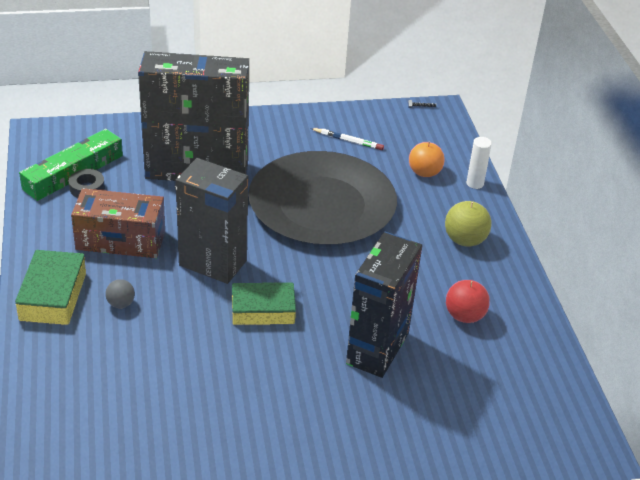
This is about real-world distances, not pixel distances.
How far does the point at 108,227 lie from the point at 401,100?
2.213 feet

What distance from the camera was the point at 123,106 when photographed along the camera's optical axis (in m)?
3.62

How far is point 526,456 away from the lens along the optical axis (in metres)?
1.45

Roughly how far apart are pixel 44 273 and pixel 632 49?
3036 mm

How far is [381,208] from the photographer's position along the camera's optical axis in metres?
1.80

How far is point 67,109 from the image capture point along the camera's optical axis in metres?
3.59

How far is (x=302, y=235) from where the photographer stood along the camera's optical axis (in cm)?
173.9

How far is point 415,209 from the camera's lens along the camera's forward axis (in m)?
1.83

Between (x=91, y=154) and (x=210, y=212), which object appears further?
(x=91, y=154)

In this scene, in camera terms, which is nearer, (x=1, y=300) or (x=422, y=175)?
(x=1, y=300)

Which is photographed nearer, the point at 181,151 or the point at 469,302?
the point at 469,302

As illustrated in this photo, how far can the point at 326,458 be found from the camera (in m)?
1.43

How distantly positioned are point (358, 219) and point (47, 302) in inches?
20.66

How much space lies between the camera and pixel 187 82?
5.640ft

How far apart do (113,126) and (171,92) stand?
0.27m

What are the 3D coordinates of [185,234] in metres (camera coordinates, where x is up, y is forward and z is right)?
(0.008, 1.640, -0.203)

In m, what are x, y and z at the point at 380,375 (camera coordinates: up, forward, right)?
(-0.191, 1.536, 0.085)
